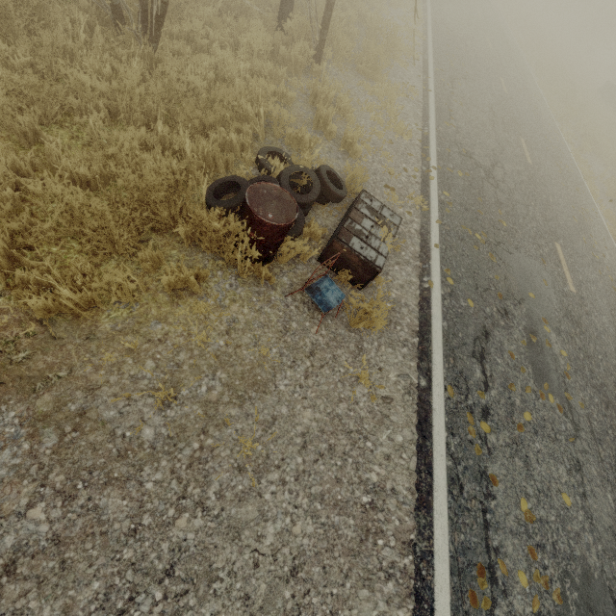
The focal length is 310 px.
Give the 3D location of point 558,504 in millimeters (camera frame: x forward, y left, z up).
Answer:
(3832, -3120, -2449)

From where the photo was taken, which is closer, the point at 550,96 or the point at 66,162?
the point at 66,162

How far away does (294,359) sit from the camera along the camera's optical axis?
351 centimetres

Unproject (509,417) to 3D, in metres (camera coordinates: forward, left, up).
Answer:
(4.20, -2.75, -1.49)

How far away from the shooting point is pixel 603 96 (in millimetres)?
23141

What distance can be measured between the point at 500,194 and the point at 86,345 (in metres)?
8.66

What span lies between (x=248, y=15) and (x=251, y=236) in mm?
6559

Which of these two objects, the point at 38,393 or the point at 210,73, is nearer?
the point at 38,393

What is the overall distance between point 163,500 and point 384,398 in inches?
98.2

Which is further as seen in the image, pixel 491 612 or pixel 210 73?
pixel 210 73

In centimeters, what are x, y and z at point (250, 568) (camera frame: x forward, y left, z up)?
(251, 47, -212)

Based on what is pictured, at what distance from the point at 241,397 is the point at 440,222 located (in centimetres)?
488

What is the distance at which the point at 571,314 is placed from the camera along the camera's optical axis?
6129 millimetres

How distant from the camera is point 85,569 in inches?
84.2

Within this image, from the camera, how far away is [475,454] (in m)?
3.72

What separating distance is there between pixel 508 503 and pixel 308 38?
9.34 meters

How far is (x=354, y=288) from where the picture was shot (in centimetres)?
439

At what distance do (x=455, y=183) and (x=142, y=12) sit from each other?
6372mm

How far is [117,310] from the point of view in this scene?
3.07m

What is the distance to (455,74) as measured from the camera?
10.5 meters

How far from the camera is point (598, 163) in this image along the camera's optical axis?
48.4 ft

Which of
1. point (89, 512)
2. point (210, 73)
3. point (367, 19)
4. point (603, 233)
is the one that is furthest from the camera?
point (603, 233)

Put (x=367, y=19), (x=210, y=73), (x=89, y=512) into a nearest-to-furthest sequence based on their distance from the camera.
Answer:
1. (x=89, y=512)
2. (x=210, y=73)
3. (x=367, y=19)
